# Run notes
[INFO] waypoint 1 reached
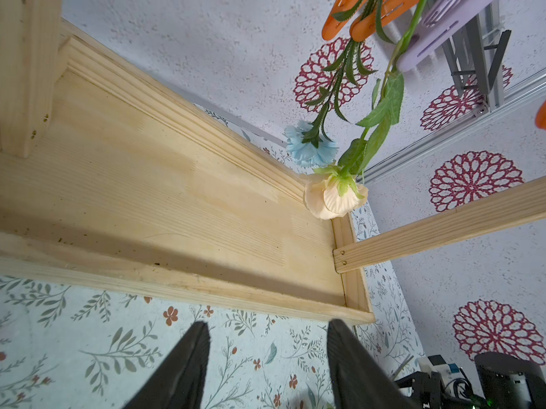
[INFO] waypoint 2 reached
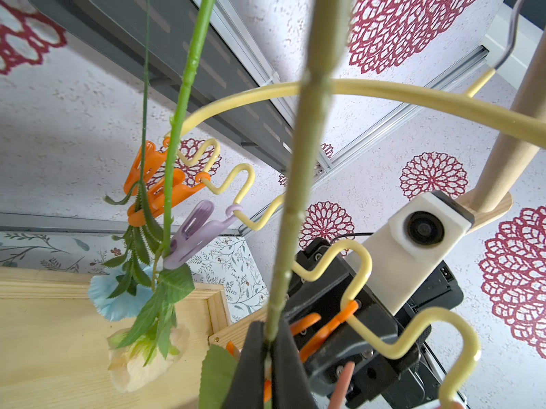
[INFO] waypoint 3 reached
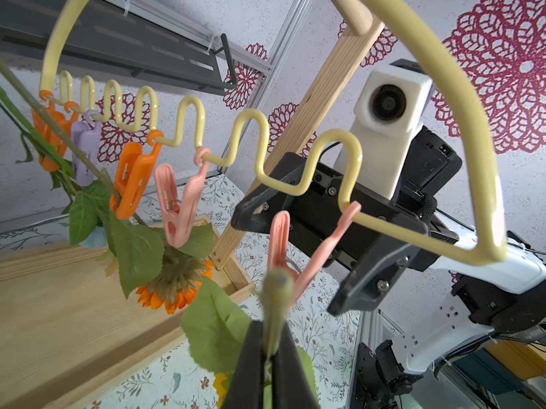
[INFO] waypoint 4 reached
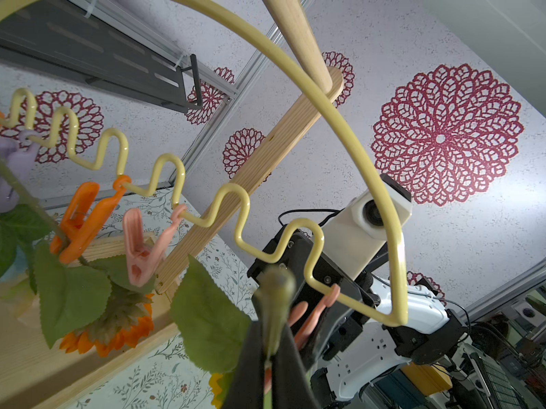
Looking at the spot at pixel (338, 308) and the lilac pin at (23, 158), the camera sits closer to the spot at pixel (338, 308).
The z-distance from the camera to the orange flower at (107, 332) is 0.24 metres.
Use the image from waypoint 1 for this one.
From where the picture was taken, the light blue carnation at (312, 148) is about 0.27 metres away.
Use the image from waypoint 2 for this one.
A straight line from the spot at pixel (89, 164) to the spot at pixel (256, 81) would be 0.29 metres long.
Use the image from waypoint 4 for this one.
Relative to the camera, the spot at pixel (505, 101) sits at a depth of 0.62 metres.
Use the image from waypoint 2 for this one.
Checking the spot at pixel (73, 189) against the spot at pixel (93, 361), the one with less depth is the spot at pixel (93, 361).
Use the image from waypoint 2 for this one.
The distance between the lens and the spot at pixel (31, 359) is 0.28 metres.
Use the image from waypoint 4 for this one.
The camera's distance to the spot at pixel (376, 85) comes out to 0.70 metres.
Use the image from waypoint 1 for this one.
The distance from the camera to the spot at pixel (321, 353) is 0.37 metres.
